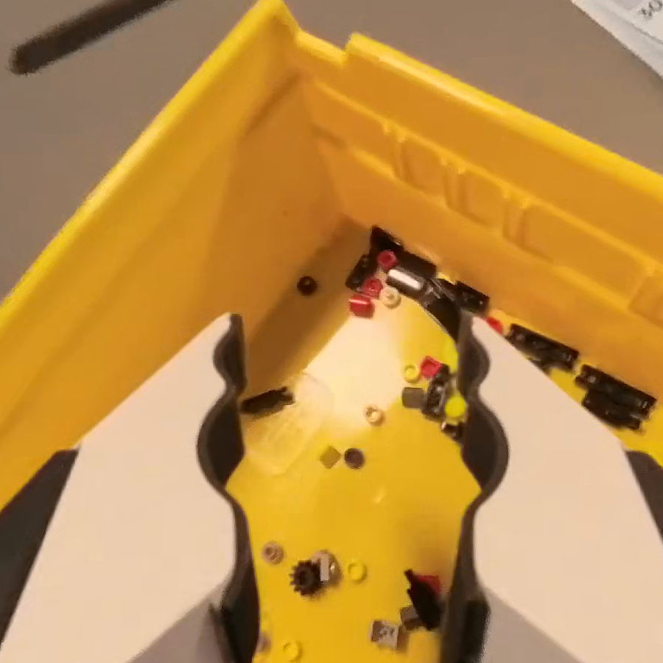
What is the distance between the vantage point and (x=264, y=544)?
0.772 feet

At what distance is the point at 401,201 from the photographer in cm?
23.0

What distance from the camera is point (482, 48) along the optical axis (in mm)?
292

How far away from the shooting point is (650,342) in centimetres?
18.7

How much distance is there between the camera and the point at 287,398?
252 millimetres

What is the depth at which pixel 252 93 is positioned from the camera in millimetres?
203

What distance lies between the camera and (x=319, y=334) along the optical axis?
262 millimetres

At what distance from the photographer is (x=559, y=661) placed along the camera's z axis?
0.197ft
